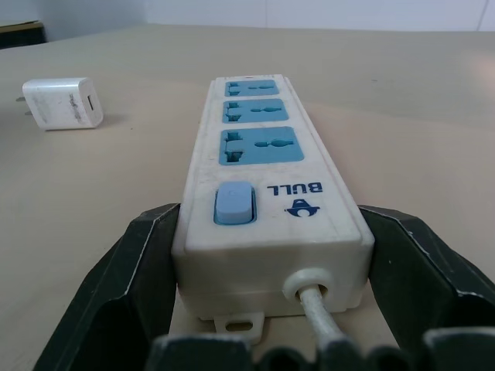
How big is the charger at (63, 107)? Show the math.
Physical size ~ 3.9 cm
Opposite edges: (62, 78), (64, 129)
Size in pixels = sqrt((64 - 62)**2 + (129 - 78)**2) = 51 px
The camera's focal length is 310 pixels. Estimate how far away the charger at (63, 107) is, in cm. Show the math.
Depth = focal length * physical size / size in pixels = 310 * 3.9 / 51 = 23.7 cm
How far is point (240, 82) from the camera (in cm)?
20.4
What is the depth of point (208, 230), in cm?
8.4
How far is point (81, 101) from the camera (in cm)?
22.4
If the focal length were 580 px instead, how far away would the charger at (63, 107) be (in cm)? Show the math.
Depth = focal length * physical size / size in pixels = 580 * 3.9 / 51 = 44.4 cm
